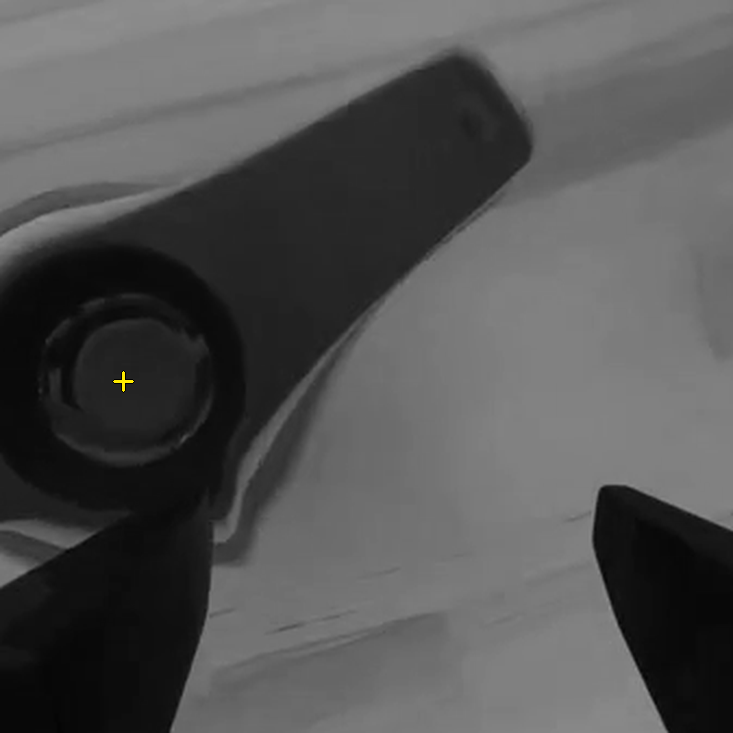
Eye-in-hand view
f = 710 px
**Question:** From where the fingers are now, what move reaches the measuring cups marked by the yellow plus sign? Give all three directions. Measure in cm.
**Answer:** 5.7 centimetres left, 1.0 centimetres up and 3.9 centimetres forward.

